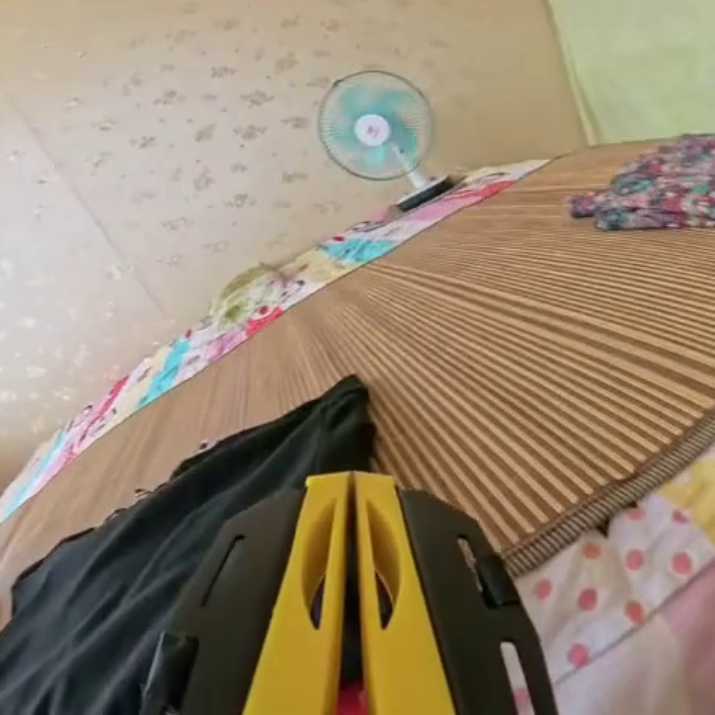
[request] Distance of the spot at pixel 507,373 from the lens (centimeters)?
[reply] 33.3 centimeters
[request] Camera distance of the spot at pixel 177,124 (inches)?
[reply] 58.9 inches
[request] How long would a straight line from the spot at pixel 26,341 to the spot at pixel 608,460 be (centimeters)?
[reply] 204.7 centimeters
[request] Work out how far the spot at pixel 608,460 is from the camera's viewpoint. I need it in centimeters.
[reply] 20.7 centimeters
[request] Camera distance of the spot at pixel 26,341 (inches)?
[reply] 60.2 inches
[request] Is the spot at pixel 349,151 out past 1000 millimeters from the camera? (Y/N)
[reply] Y
